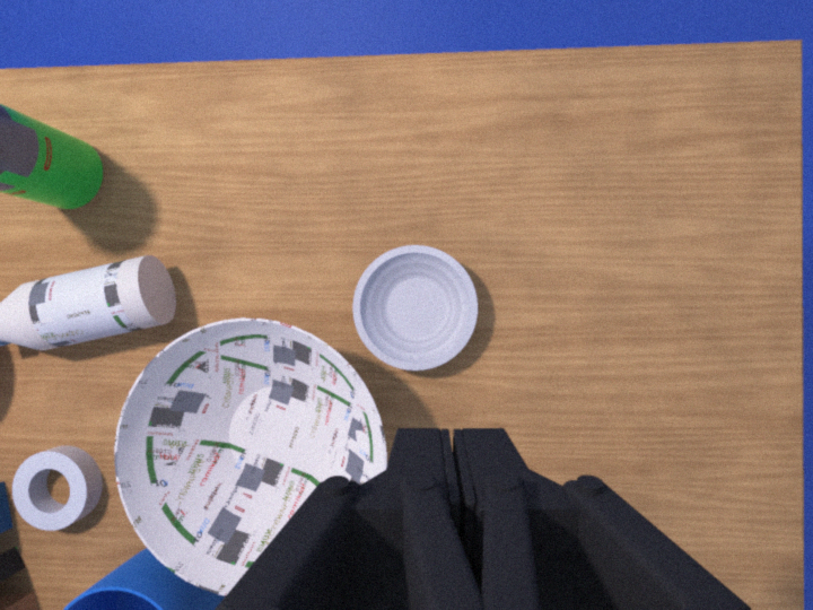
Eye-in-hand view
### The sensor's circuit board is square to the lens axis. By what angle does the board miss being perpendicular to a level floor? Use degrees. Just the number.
85

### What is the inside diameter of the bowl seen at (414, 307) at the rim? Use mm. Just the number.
75

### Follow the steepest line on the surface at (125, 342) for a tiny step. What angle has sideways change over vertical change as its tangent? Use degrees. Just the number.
90

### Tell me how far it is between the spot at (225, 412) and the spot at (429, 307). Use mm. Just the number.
165

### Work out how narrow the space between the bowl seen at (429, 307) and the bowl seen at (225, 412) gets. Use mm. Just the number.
29

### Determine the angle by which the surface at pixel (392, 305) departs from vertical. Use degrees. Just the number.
88

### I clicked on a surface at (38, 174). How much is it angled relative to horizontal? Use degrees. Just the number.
90

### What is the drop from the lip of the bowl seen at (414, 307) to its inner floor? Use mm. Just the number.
16

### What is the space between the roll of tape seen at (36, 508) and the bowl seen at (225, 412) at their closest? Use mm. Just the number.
69

